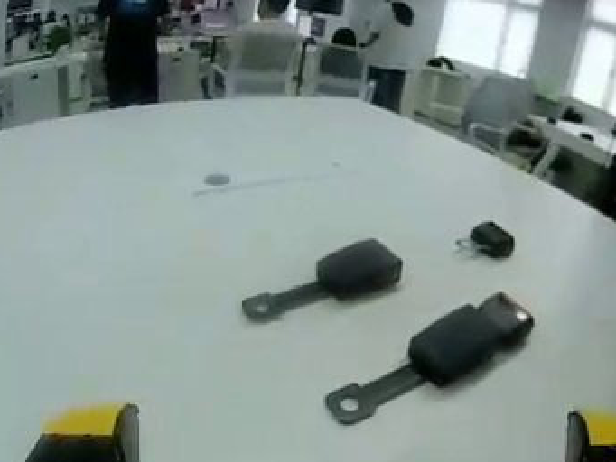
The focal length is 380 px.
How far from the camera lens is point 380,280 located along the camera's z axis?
36.0 cm

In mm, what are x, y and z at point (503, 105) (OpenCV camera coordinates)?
(1538, -1015, 2651)

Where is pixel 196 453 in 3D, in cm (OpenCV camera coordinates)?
(-7.2, 13.6, 19.9)

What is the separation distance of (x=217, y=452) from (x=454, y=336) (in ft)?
0.645

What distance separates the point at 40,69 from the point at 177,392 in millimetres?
2980

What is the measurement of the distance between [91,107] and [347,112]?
235.0 centimetres

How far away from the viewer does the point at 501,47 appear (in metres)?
4.018

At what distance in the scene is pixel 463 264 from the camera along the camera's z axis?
41.7 centimetres

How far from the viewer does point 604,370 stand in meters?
0.271

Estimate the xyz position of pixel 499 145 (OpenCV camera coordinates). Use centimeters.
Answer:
(145.3, -66.4, 261.1)

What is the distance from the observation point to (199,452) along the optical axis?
0.660 ft

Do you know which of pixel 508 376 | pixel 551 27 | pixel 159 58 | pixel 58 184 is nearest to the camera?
pixel 508 376

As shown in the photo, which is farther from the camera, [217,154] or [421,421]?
[217,154]

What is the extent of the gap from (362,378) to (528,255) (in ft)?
1.061

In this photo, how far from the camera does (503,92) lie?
2661mm

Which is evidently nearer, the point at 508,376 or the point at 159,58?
the point at 508,376

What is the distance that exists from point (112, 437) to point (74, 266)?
1.046 feet

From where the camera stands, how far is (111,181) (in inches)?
19.94

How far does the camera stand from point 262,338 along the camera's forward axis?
0.294 meters

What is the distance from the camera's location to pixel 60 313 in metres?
0.280

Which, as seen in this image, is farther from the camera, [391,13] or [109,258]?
[391,13]

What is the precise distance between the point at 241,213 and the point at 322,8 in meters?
3.516

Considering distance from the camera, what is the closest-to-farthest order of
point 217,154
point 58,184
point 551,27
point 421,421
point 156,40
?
point 421,421 < point 58,184 < point 217,154 < point 156,40 < point 551,27
